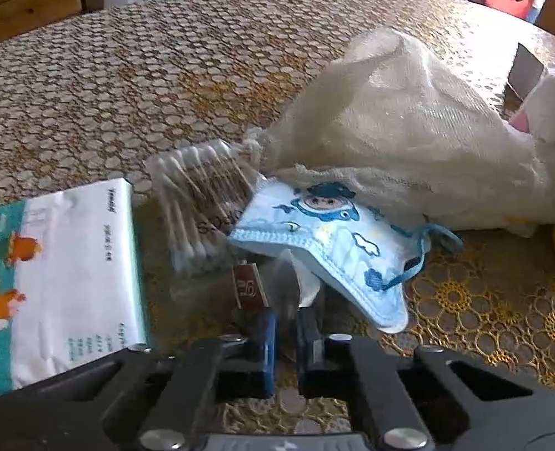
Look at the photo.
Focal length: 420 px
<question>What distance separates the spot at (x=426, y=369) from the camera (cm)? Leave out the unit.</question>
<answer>8</answer>
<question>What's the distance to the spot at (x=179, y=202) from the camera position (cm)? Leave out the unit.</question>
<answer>20</answer>
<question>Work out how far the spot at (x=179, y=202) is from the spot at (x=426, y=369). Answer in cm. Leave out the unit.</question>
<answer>15</answer>
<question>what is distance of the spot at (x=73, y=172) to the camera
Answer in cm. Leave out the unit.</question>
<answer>24</answer>
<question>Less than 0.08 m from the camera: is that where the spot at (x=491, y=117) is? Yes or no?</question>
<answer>no</answer>
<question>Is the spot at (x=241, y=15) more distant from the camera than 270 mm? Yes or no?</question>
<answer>yes</answer>
